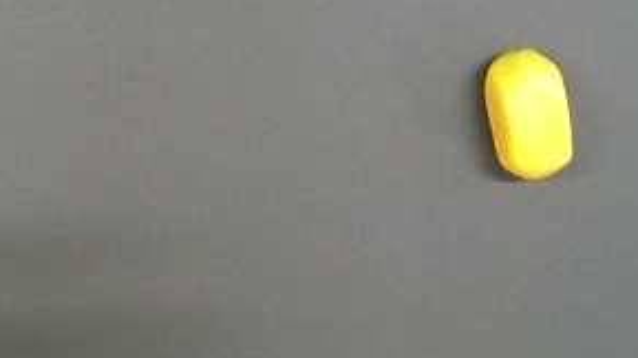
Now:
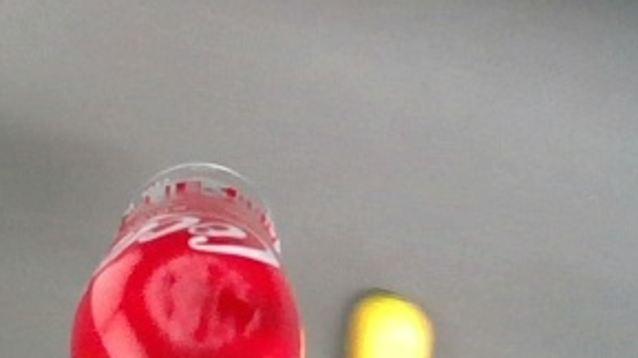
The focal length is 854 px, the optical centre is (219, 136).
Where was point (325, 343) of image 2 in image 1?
[456, 125]
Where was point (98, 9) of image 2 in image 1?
out of view
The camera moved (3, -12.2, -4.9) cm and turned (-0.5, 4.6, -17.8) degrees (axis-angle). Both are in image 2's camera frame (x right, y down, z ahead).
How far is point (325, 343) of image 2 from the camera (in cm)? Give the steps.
Match in image 1: (456, 125)
Lens distortion: small
Without the rotation = (456, 125) rotated by (0.5, -4.6, 17.8) degrees = (378, 179)
Disparity in y = 179 - 343 = -164 px
Pixels from centre = 179 - 136 = 43 px
Depth = (focal length × move down - pixels from centre × move ahead) / disparity = (854 × (-12.2) - 43 × (-4.9)) / (-164) = (-10418.8 - (-210.7)) / (-164) = -10208.1 / (-164) = 62.2 cm
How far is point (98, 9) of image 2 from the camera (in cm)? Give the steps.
Match in image 1: out of view, so can't triangulate
Depth by eye ≈ 58.1 cm
